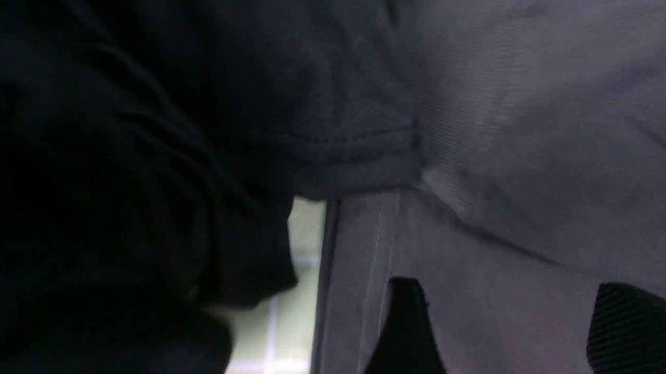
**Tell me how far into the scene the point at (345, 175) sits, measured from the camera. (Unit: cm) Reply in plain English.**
Looking through the camera, the point at (345, 175) is about 14.1 centimeters away.

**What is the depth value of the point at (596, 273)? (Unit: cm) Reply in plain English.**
The point at (596, 273) lies at roughly 17.7 centimeters from the camera.

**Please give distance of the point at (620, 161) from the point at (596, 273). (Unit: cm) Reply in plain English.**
The estimated distance from the point at (596, 273) to the point at (620, 161) is 4.2 centimeters.

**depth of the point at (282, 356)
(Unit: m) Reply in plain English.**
The point at (282, 356) lies at roughly 0.167 meters from the camera.

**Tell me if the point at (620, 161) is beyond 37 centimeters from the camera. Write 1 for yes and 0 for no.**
0

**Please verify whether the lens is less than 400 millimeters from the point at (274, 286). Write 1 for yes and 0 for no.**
1

